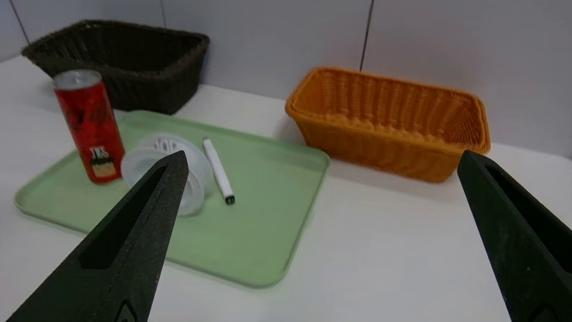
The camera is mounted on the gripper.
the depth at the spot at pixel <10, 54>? 845 mm.
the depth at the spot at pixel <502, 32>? 535 mm.
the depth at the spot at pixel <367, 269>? 401 mm.
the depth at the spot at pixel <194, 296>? 367 mm.
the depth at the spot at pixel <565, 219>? 482 mm.
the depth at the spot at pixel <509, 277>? 85 mm.
